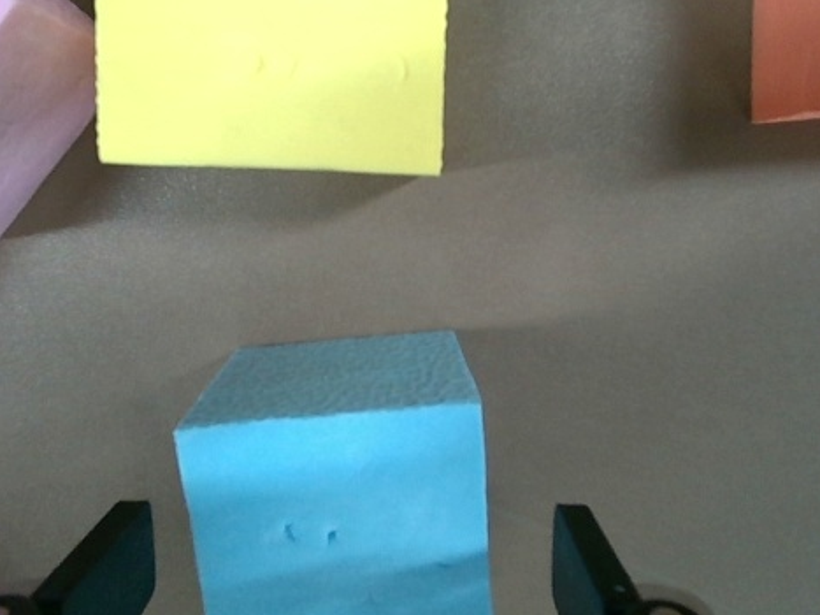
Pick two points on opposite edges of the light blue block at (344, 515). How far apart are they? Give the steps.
Real size ≈ 5.8 cm
Endpoints: (192, 528), (486, 503)
Apparent size = √((486 − 192)² + (528 − 503)²) = 295 px
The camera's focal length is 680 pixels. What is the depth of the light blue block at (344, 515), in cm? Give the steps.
Distance from the camera = focal length × real size / apparent size = 680 × 5.8 / 295 = 13.4 cm
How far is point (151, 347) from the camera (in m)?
0.19
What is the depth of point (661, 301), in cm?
18.7
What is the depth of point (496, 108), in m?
0.18
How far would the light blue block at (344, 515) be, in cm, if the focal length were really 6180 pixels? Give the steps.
Distance from the camera = focal length × real size / apparent size = 6180 × 5.8 / 295 = 121.5 cm
